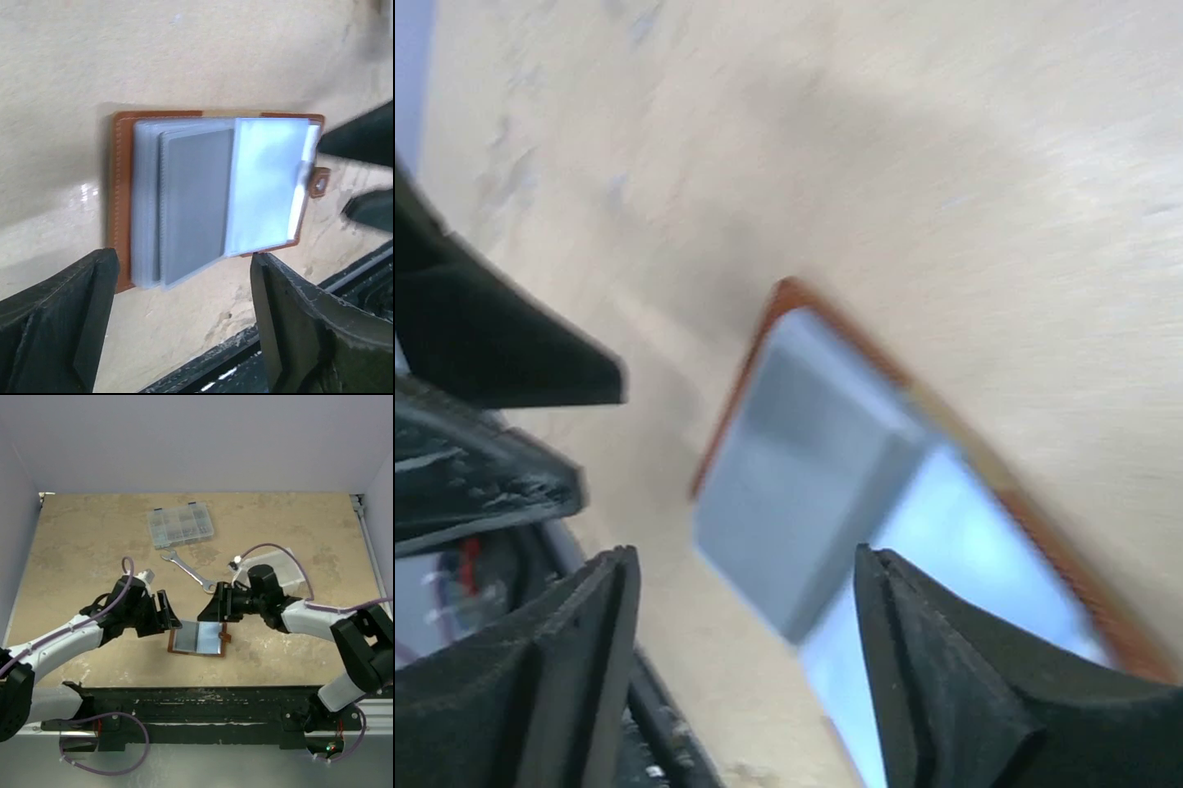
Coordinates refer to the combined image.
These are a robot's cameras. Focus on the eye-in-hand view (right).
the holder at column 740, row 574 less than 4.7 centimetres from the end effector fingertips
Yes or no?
no
